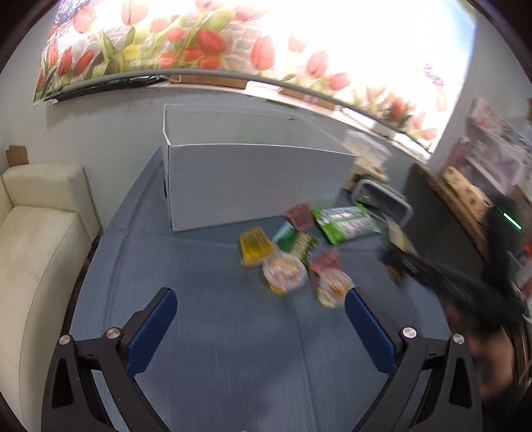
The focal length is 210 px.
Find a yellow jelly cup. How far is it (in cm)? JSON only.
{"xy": [254, 248], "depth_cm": 23.1}
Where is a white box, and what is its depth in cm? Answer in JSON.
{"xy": [252, 179], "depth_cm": 24.4}
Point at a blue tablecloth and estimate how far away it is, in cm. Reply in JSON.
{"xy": [199, 332], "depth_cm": 17.3}
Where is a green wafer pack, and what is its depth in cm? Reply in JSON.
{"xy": [345, 224], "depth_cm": 32.8}
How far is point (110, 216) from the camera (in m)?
0.675
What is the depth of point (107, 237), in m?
0.213
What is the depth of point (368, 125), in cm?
59.0
